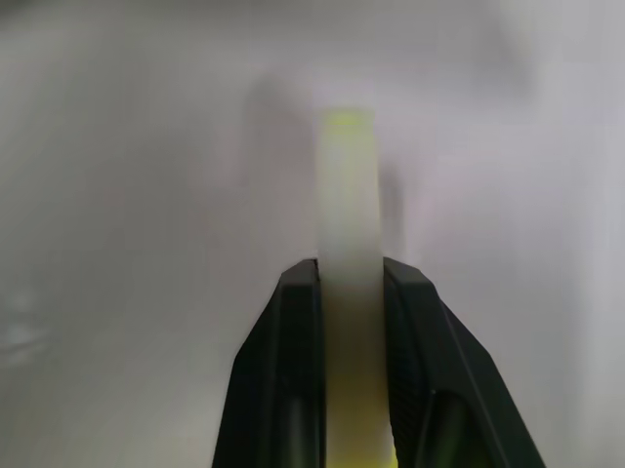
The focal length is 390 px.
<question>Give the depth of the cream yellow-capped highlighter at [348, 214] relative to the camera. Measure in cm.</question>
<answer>8.3 cm</answer>
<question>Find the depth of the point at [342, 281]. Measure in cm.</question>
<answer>7.9 cm</answer>
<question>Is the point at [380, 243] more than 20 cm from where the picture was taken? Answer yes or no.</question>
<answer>no</answer>
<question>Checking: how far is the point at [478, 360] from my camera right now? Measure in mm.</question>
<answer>62 mm</answer>
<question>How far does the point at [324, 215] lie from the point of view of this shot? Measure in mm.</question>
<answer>84 mm</answer>
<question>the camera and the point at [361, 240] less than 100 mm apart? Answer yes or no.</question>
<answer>yes</answer>
